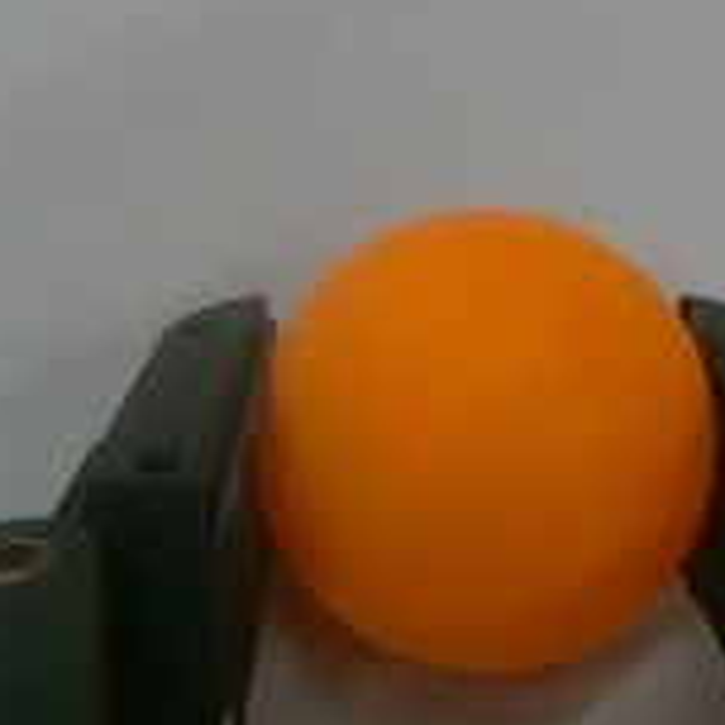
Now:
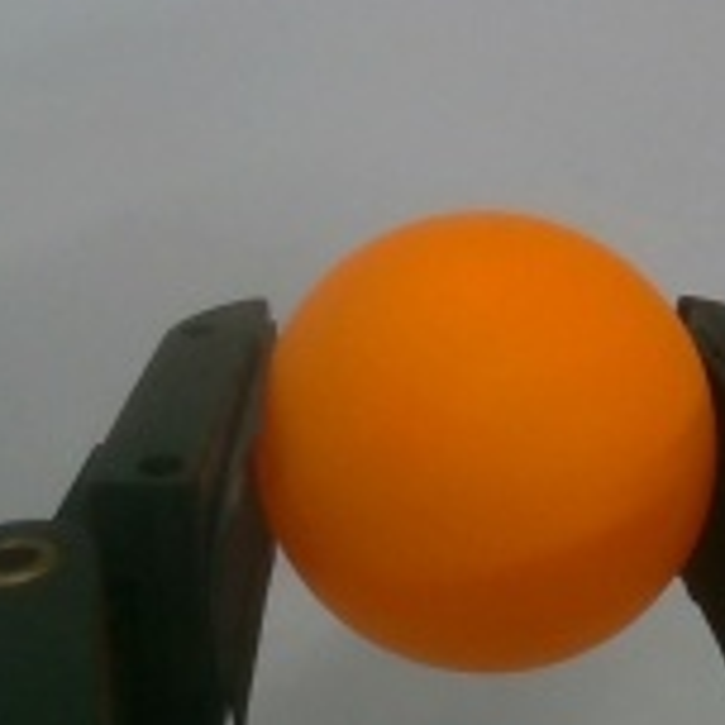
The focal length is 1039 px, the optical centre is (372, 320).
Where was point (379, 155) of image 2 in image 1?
[226, 67]
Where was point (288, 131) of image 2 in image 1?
[73, 50]
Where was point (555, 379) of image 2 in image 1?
moved
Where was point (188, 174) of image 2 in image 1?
out of view
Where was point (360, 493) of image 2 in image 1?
on the gripper
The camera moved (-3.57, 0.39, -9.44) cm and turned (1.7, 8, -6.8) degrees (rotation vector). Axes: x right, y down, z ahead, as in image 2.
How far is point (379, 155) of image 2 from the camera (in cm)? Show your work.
Match in image 1: (226, 67)
Lens distortion: small
Corrected for the turn = (226, 67) rotated by (-1.7, -8, 6.8) degrees = (106, 68)
Shift in x = 106 - 379 = -273 px
Pixels from centre = 106 - 372 = -266 px
Depth = (focal length * move right - pixels from centre * move ahead) / shift = (1039 * (-3.57) - (-266) * (-9.44)) / (-273) = (-3709.23 - 2511.04) / (-273) = -6220.27 / (-273) = 22.8 cm
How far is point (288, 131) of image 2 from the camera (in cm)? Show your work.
Match in image 1: (73, 50)
Lens distortion: small
Corrected for the turn = (73, 50) rotated by (-1.7, -8, 6.8) degrees = (-54, 27)
Shift in x = -54 - 288 = -342 px
Pixels from centre = -54 - 372 = -426 px
Depth = (focal length * move right - pixels from centre * move ahead) / shift = (1039 * (-3.57) - (-426) * (-9.44)) / (-342) = (-3709.23 - 4021.44) / (-342) = -7730.67 / (-342) = 22.6 cm
